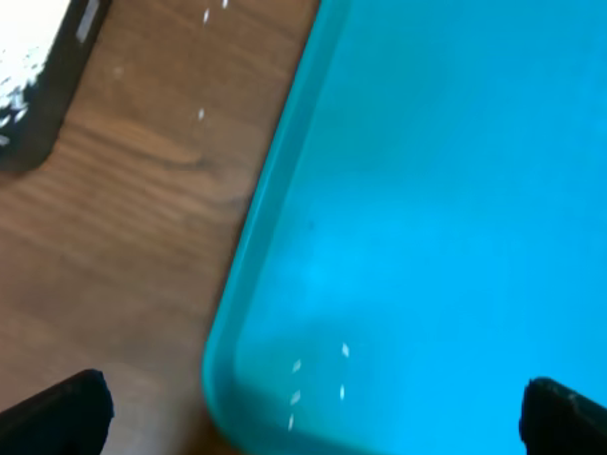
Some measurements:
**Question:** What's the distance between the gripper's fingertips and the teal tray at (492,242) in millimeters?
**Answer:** 193

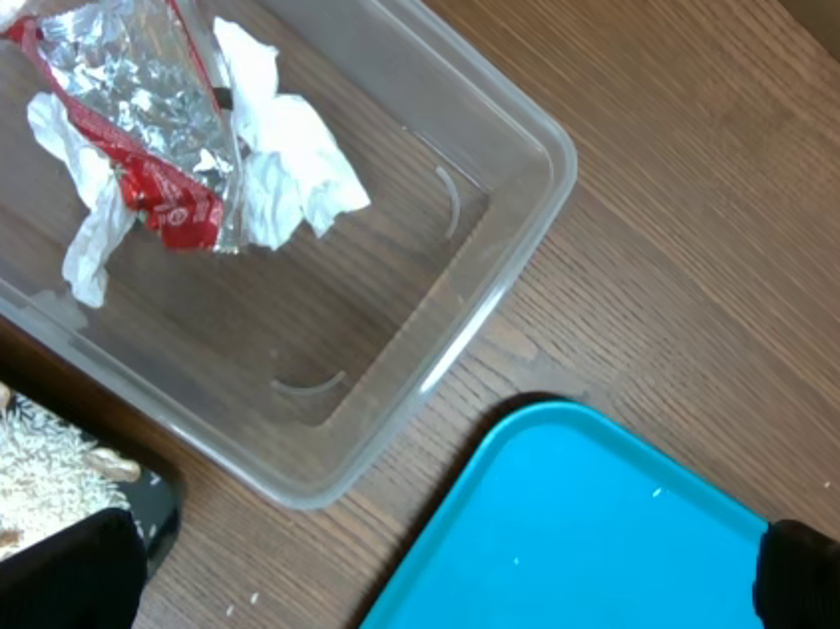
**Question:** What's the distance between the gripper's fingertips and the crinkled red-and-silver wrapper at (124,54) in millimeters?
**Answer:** 265

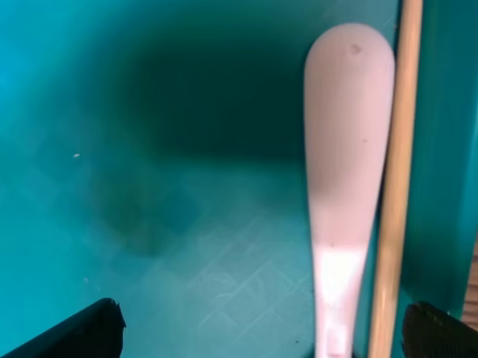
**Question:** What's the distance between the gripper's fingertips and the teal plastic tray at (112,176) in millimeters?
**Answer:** 62

